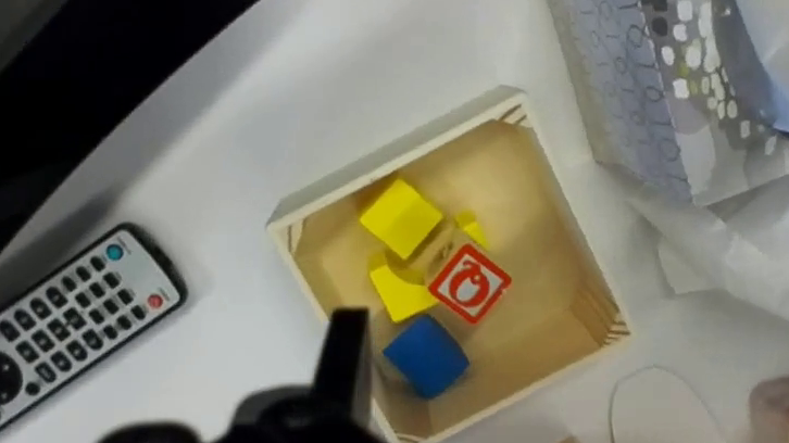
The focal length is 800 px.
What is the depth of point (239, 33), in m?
0.386
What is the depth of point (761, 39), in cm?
26.7
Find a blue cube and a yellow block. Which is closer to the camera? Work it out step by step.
Blue cube: pixel (424, 353), depth ≈ 40.6 cm
Yellow block: pixel (400, 217), depth ≈ 36.8 cm
Comparison: 36.8 < 40.6
Closer: yellow block
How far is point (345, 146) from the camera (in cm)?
40.4
